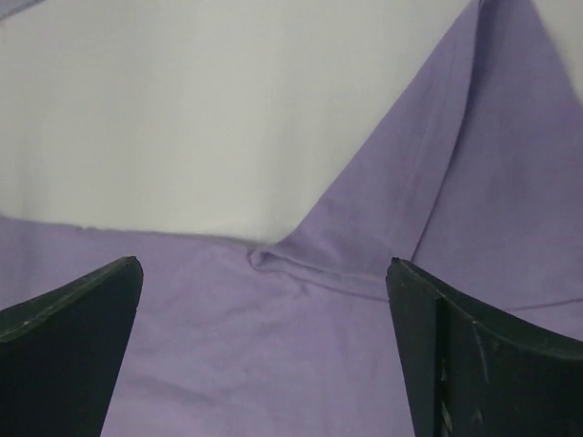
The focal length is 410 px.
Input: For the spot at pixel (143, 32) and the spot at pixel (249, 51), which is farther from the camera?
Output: The spot at pixel (143, 32)
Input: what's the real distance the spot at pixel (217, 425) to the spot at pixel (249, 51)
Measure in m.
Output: 0.289 m
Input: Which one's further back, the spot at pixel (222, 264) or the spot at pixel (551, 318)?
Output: The spot at pixel (222, 264)
